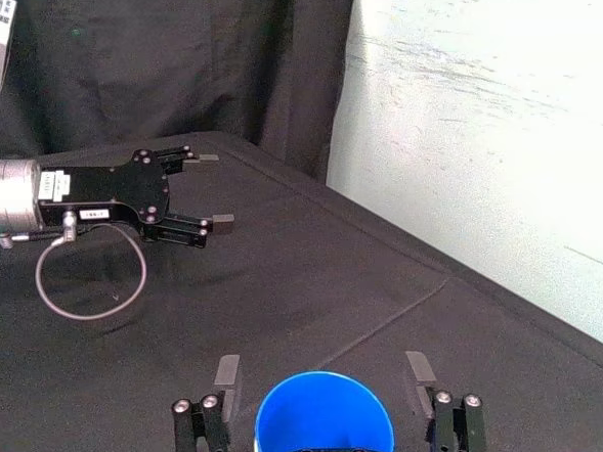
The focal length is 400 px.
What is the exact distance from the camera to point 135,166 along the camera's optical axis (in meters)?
0.347

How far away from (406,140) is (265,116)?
0.299m

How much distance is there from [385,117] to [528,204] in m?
0.336

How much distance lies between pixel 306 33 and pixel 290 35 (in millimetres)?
33

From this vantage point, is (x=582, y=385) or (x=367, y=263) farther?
(x=367, y=263)

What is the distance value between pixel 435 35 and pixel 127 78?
55.1 cm

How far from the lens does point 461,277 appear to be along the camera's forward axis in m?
0.465

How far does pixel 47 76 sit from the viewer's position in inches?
25.82

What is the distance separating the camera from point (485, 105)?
2.242ft

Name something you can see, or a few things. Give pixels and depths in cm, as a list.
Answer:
- blue cup (322, 425): 25.6 cm

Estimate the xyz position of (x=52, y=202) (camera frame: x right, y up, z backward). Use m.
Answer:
(-0.188, 0.017, -0.302)

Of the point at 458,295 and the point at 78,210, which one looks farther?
the point at 458,295

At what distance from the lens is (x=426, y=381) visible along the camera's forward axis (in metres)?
0.160

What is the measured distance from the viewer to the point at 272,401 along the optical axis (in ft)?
0.780

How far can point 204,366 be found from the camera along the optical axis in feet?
1.087

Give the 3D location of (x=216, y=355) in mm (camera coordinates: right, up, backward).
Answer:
(-73, -112, -342)

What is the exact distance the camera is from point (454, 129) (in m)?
0.740

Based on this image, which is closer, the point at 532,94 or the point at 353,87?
the point at 532,94
